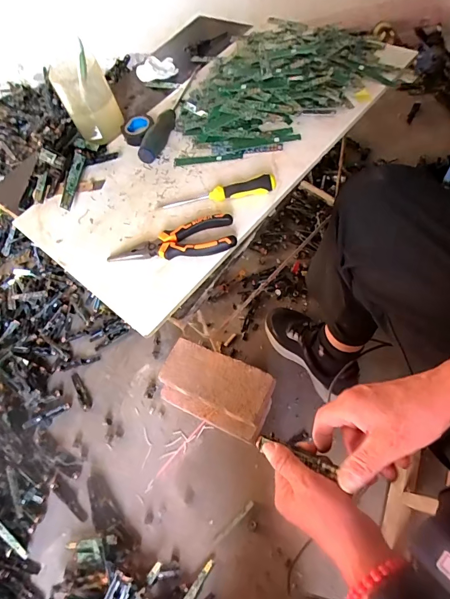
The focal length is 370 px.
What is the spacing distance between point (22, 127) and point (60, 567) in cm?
128.0

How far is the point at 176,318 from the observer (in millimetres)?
429

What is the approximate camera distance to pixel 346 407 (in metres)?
0.342

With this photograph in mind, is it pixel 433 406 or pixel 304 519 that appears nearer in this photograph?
pixel 433 406

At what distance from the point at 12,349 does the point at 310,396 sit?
0.701 m

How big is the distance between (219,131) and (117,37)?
93.2 centimetres

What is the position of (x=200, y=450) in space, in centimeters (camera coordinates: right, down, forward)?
(-5.1, 30.9, 75.9)

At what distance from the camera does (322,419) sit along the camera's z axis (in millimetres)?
366

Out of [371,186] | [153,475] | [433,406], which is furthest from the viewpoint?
[153,475]

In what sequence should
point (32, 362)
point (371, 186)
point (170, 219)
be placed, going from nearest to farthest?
point (371, 186) → point (170, 219) → point (32, 362)

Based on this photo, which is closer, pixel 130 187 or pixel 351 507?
pixel 351 507

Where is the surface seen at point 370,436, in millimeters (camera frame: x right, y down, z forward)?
(127, 121, 325)

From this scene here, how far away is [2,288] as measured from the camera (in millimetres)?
985

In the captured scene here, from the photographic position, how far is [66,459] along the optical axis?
0.778 m

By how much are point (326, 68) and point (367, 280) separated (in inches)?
12.81

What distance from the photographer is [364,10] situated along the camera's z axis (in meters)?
1.024

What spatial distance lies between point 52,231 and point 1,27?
1.117m

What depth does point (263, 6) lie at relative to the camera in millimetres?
1180

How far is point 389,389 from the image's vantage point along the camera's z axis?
33.0 cm

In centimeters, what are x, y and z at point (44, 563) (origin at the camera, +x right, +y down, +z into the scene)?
(-33.7, 49.5, 69.6)

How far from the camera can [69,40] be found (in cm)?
119.7

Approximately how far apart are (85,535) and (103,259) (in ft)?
1.853

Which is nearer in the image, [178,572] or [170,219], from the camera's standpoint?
[170,219]
